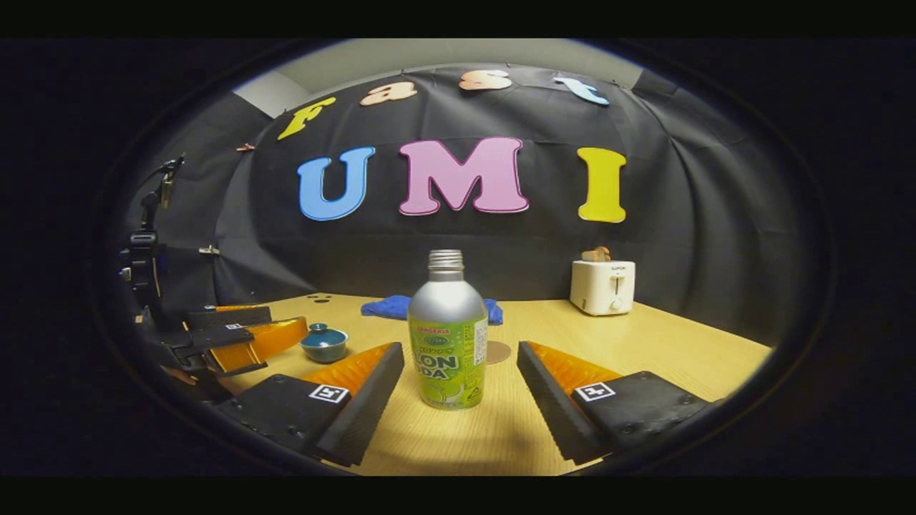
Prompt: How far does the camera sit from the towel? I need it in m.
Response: 0.539 m or so.

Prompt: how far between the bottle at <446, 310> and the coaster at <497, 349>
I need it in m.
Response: About 0.243 m, straight-line.

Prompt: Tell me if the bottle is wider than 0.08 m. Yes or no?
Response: no

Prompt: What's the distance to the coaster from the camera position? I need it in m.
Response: It's 0.354 m away.

